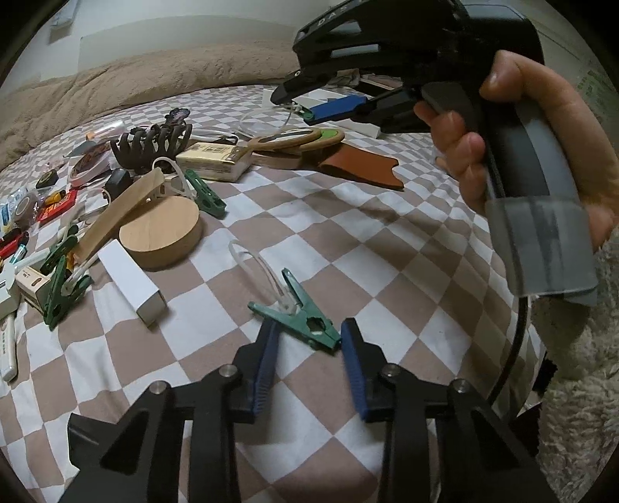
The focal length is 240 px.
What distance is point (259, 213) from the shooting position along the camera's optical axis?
19.5cm

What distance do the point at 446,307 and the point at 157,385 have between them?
0.181 metres

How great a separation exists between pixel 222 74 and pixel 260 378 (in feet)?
3.224

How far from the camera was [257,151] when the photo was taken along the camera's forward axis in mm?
259

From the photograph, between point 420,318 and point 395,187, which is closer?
point 420,318

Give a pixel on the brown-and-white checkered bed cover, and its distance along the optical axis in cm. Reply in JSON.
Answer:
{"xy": [387, 248], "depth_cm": 18.9}

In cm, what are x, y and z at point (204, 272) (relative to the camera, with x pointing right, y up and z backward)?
(-6.6, -0.5, -14.5)

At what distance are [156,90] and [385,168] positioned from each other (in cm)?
81.7

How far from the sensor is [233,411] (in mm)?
65

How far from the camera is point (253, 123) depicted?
0.399 m

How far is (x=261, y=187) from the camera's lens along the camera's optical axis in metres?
0.226

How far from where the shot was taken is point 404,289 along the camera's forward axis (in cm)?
16.0

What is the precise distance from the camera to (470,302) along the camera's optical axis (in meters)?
0.160

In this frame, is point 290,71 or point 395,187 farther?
point 290,71

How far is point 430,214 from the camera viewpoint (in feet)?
0.822

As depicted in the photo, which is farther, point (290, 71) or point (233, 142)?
point (290, 71)

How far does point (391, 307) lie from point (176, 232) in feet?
0.500

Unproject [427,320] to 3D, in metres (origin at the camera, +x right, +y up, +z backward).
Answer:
(0.082, -0.037, -0.144)
